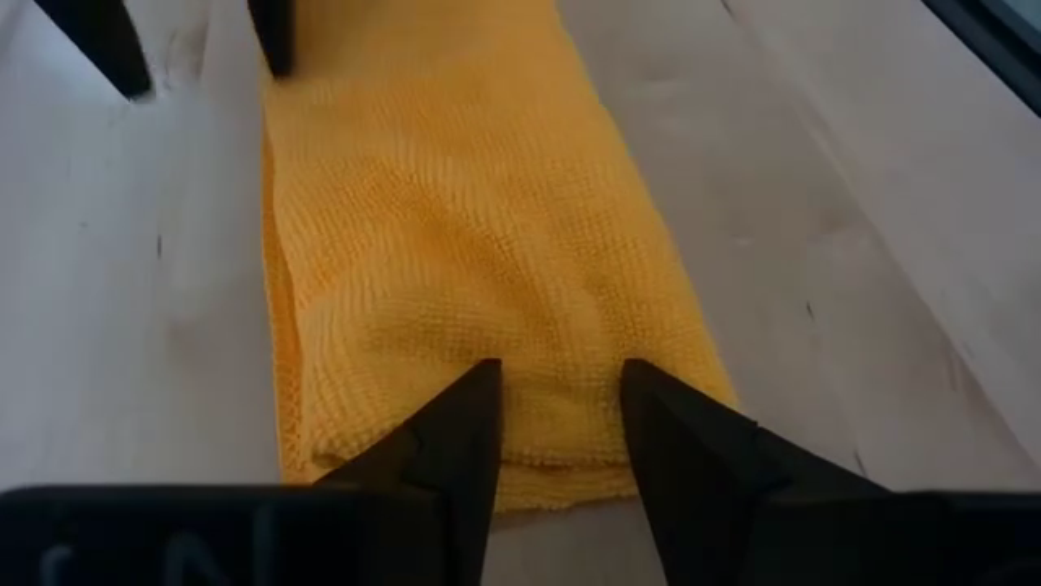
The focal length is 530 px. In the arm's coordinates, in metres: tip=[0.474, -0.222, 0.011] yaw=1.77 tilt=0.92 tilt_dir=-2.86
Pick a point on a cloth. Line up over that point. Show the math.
Cloth: pixel (457, 277)
Spot straight below the gripper: (573, 389)
Error right in the image: about -0.024 m
Error up in the image: about 0.024 m
Image right, in the arm's axes = (cos(yaw), sin(yaw)) = (cos(1.77), sin(1.77)) = (-0.198, 0.980)
Image up, in the arm's axes = (-sin(yaw), cos(yaw)) = (-0.980, -0.198)
Move = error right * image right + error up * image up = -0.024 * (-0.198, 0.980) + 0.024 * (-0.980, -0.198) = (-0.019, -0.028) m
New position = tip + move = (0.474, -0.222) + (-0.019, -0.028) = (0.455, -0.250) m
Length of the move = sqrt((-0.019)^2 + (-0.028)^2) = 0.034 m
Lined up to begin with (within 0.02 m)? 0.034 >= 0.02, so no
